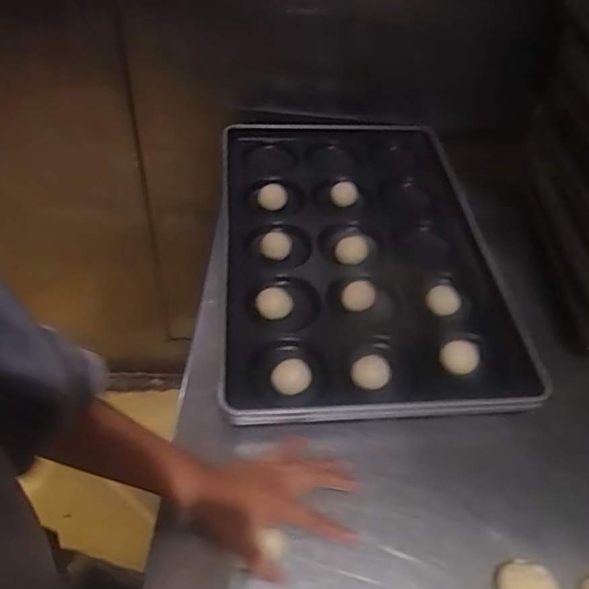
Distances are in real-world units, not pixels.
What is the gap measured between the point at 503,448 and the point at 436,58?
87.3 centimetres

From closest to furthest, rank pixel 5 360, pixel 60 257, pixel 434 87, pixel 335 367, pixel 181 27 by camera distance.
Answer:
pixel 5 360 → pixel 335 367 → pixel 181 27 → pixel 60 257 → pixel 434 87

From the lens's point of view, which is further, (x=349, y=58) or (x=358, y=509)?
(x=349, y=58)

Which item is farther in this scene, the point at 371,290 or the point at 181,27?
the point at 181,27

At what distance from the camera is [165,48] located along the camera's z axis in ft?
2.88

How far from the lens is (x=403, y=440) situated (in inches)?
25.51

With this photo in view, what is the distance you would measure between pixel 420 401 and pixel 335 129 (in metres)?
0.59

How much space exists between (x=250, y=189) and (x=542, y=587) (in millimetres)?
689

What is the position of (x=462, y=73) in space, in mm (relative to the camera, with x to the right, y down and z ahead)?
(373, -491, 1151)

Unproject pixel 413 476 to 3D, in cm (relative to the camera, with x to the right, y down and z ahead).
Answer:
(13.9, 21.1, 60.8)

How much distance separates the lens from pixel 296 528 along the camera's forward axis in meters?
0.53

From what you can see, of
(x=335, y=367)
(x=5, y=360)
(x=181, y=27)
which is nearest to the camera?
(x=5, y=360)

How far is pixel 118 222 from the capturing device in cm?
104.8

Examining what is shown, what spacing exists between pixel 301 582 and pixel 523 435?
328 mm

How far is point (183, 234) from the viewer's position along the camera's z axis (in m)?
1.05

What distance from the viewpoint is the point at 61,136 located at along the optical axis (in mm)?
975

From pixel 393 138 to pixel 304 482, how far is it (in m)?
0.68

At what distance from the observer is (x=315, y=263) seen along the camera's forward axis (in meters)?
0.81

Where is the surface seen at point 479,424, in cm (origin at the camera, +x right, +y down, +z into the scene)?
(23.5, 16.5, 66.2)

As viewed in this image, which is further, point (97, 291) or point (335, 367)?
point (97, 291)

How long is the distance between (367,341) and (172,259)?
0.53 meters

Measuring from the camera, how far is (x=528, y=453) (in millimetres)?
635

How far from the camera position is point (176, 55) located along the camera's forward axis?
2.942 ft
